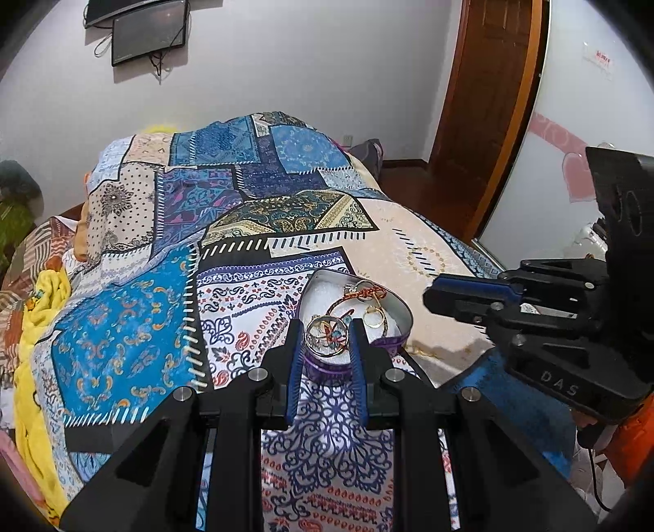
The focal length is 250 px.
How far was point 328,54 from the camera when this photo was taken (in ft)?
3.64

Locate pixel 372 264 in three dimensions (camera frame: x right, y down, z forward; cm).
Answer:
(5.3, 0.1, 29.6)

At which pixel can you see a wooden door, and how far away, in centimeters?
(486, 102), 125.3 centimeters

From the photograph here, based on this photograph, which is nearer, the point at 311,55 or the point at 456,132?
the point at 311,55

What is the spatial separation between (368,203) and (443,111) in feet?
6.39

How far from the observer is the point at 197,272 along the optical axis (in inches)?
9.21

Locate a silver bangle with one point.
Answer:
(327,336)

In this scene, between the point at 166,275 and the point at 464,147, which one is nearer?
the point at 166,275

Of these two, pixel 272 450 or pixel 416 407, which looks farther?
pixel 272 450

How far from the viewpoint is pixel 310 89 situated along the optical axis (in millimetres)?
1251

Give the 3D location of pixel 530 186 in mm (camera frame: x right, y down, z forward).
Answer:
(888, -339, 794)

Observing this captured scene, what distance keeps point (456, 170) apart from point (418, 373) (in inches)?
79.21

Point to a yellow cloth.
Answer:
(36, 310)

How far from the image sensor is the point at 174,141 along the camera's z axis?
0.56 m

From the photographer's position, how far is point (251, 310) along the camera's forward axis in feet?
0.72

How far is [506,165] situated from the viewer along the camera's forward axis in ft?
2.81

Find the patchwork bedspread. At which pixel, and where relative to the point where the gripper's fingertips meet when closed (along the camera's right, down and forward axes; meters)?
[254, 228], offset (-0.087, -0.076, 0.156)

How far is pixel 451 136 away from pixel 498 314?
83.15 inches

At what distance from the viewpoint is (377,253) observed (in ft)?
1.03

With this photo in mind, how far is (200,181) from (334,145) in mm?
411

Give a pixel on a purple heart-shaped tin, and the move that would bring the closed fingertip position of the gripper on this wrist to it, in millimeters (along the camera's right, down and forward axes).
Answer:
(398, 313), offset (62, 8, 81)

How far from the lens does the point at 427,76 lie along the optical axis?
1456mm
